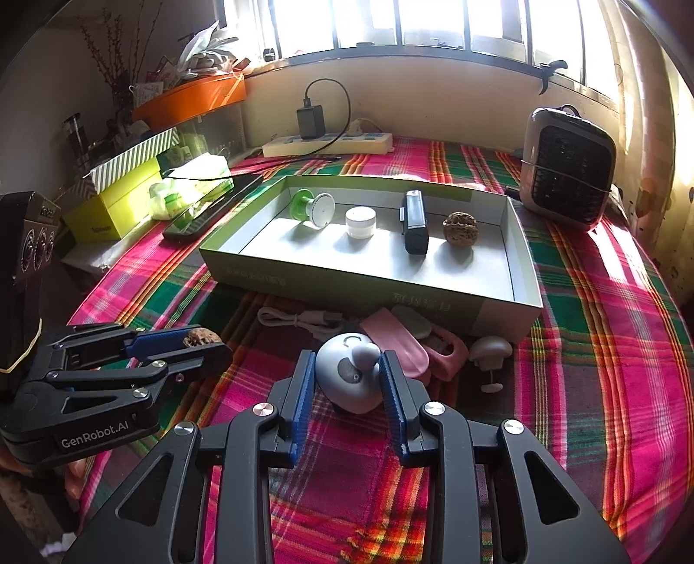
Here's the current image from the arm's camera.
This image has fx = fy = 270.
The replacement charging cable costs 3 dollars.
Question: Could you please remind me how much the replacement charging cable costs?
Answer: 3 dollars

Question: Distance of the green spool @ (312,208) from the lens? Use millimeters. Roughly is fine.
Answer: 227 mm

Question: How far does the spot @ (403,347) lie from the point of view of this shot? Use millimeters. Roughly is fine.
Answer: 127 mm

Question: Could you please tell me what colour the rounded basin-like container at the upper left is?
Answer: Orange

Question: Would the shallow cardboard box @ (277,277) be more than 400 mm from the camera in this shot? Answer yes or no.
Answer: no

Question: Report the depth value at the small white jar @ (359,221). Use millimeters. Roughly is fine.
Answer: 218 mm

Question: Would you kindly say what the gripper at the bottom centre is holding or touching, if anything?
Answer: It has a rounded, pale grey object between its fingertips.

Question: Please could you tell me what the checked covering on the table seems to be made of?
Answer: Woven fabric

